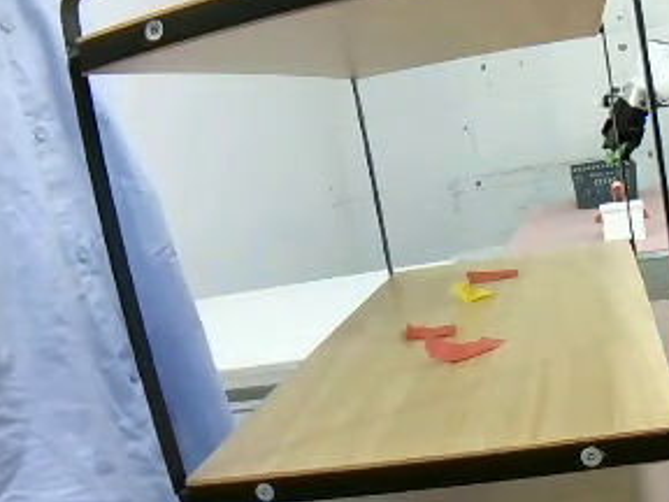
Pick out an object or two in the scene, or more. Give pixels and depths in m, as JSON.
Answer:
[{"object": "shelf", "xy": [505, 386], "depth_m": 0.360}]

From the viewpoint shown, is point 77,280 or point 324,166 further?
point 324,166

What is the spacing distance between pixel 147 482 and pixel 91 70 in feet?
0.982

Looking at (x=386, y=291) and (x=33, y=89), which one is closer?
(x=33, y=89)

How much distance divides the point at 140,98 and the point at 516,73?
1.867m

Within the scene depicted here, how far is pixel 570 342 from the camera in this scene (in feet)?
1.320

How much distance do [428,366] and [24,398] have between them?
23.6 cm

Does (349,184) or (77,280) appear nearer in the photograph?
(77,280)

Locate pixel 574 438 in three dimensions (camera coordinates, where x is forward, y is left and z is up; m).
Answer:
(0.287, -0.085, -0.067)

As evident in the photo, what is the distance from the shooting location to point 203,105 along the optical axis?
8.441 feet

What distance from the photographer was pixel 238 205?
268.9 cm

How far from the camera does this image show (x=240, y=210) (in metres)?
2.707

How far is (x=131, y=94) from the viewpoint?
7.184ft

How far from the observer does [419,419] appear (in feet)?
1.119

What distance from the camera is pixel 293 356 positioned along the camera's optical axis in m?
1.165

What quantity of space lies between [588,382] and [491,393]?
0.043 metres

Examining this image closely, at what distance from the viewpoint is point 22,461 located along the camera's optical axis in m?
0.457

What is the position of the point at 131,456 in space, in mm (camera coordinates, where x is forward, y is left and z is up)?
(517, 132, -127)
